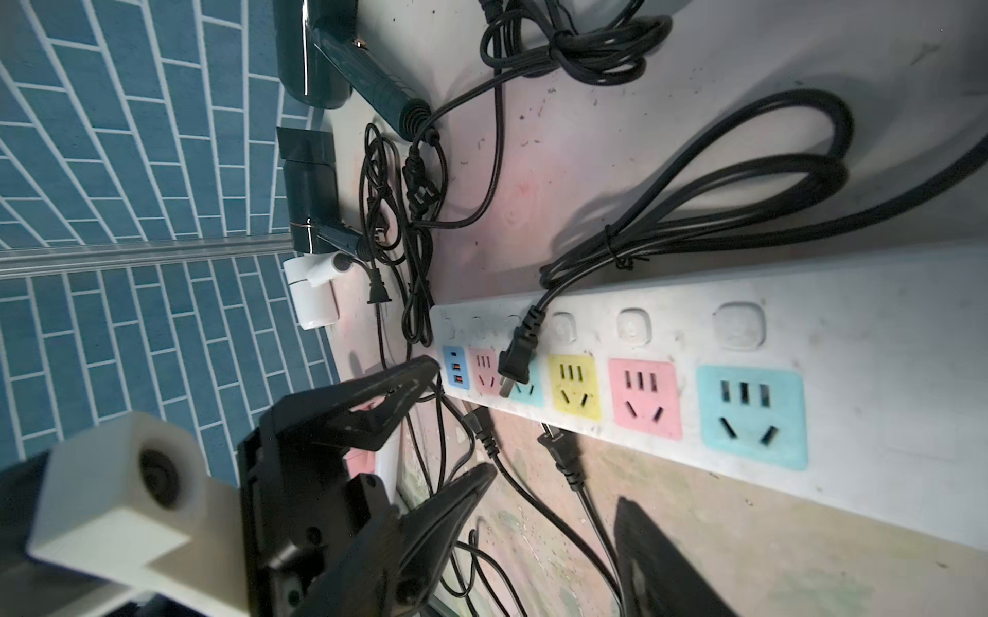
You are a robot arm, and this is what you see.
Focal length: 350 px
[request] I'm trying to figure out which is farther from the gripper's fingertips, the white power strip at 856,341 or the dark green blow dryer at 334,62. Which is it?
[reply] The dark green blow dryer
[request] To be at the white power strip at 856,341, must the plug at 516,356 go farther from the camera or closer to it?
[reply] Closer
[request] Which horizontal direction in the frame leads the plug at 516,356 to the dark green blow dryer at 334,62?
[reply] Left
